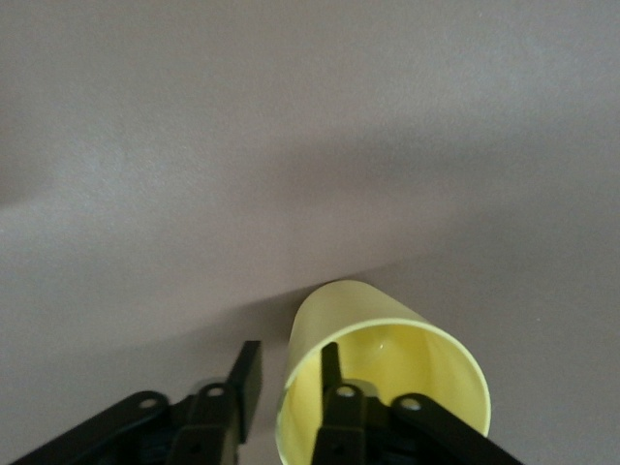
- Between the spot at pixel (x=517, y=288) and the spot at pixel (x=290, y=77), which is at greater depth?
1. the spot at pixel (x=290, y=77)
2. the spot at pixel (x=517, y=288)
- 2
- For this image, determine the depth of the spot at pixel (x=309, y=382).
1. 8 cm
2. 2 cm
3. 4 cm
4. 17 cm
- 4
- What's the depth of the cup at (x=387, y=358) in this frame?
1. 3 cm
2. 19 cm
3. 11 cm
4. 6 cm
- 2
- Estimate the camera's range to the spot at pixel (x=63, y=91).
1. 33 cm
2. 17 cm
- 2
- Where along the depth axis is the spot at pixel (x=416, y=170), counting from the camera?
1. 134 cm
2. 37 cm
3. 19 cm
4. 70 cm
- 3
